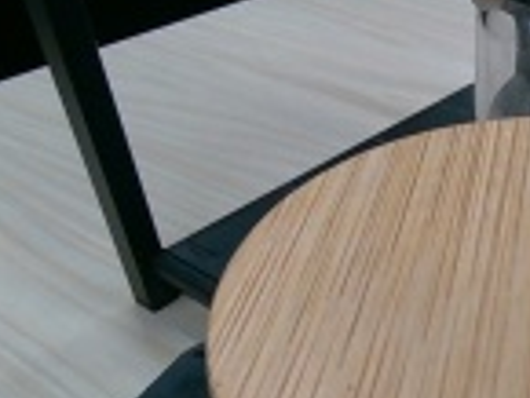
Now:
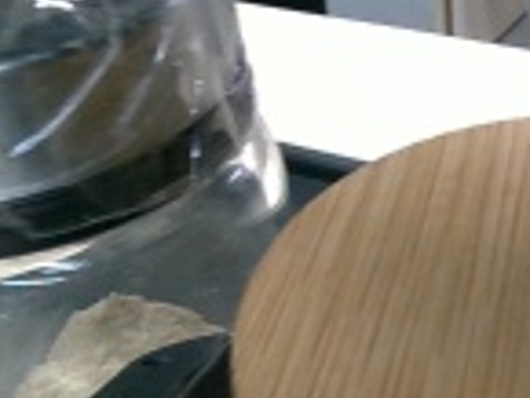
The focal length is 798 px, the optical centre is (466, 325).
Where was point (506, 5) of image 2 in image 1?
out of view
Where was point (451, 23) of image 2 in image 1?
out of view
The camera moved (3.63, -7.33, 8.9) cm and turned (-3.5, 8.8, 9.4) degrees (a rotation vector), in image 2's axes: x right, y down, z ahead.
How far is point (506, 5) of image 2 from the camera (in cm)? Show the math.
In image 1: out of view, so can't triangulate
Estimated depth ≈ 176.6 cm
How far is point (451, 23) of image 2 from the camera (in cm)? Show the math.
In image 1: out of view, so can't triangulate
Estimated depth ≈ 159.9 cm
